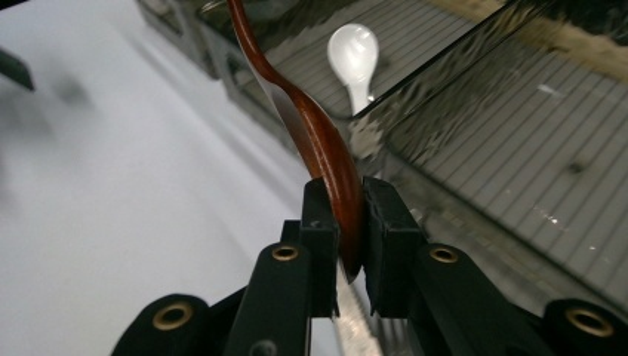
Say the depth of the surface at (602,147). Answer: 0.230 m.
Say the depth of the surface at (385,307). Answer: 0.076 m.
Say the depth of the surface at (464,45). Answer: 0.193 m.
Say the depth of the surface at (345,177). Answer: 0.088 m.
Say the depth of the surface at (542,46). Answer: 0.290 m.
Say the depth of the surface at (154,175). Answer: 0.243 m.
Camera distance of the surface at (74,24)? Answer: I'd estimate 0.379 m.
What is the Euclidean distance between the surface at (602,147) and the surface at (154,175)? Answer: roughly 0.329 m
